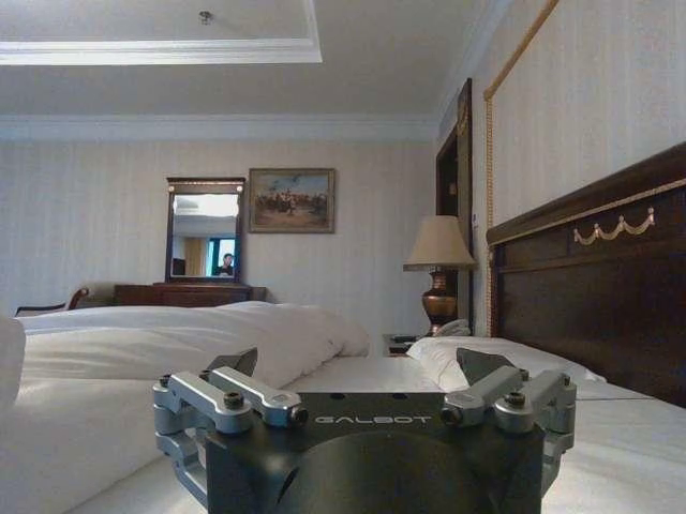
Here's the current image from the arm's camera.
- the spot at pixel (491, 307) depth value: 2.00m
- depth at the spot at pixel (300, 160): 3.91m
- closer to camera (the spot at pixel (638, 255) vs the spot at pixel (331, 240)): The spot at pixel (638, 255)
- depth to the spot at pixel (619, 34): 1.14m
